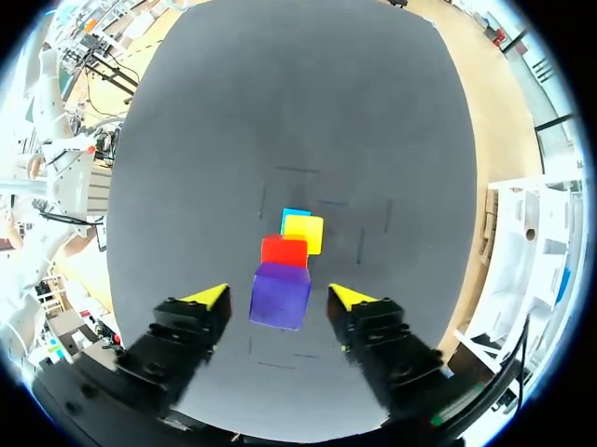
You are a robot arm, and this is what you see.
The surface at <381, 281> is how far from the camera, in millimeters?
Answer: 233mm.
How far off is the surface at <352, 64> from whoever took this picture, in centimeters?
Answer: 22.7cm.
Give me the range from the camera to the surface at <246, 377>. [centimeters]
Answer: 26.0cm.
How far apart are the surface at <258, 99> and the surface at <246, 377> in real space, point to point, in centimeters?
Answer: 45.8cm.
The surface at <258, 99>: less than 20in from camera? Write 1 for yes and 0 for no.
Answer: 1
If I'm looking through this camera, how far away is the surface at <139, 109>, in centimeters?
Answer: 27.1cm.
